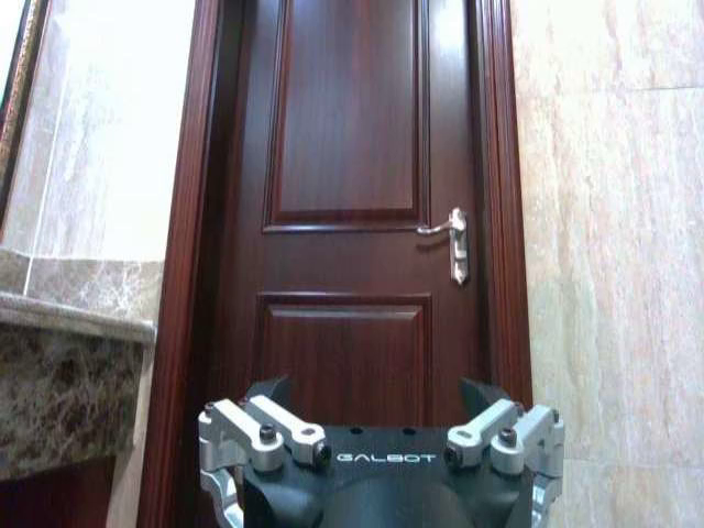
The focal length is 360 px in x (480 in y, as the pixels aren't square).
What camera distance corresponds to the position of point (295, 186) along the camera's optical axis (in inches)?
38.28

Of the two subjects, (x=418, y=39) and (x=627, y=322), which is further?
(x=418, y=39)

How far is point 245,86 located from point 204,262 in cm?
42.9

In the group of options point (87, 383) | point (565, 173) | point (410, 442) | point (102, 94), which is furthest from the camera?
point (102, 94)

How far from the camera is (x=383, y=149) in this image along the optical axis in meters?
0.959

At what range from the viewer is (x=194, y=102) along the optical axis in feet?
3.001

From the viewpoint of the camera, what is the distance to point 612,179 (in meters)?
0.770

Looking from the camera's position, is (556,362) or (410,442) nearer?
(410,442)

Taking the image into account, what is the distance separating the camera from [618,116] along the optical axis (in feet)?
2.595

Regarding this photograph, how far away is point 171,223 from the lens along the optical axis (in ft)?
2.823

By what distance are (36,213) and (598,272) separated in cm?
133.7

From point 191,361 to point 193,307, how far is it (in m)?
0.095

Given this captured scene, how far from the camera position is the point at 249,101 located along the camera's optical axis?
103.6 centimetres

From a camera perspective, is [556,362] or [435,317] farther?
[435,317]

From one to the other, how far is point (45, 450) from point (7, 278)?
16.40 inches

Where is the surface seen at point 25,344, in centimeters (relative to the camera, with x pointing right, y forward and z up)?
(-52.5, 56.2, -9.0)

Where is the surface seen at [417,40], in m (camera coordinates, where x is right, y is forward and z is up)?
(0.174, 1.002, 0.487)

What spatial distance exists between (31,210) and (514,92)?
1203 millimetres

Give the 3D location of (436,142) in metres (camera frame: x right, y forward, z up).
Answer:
(0.213, 0.942, 0.252)

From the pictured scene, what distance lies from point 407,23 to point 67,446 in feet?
3.552

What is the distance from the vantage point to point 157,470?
2.505ft

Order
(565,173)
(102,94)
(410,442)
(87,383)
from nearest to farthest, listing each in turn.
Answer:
1. (410,442)
2. (87,383)
3. (565,173)
4. (102,94)

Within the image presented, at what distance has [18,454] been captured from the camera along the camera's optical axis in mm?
545
